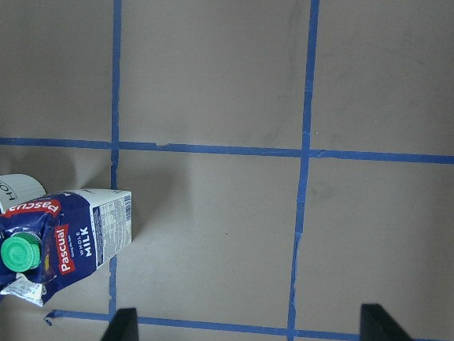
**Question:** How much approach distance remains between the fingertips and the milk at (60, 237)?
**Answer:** approx. 17.0 centimetres

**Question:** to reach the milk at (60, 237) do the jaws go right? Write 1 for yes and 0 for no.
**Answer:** 0

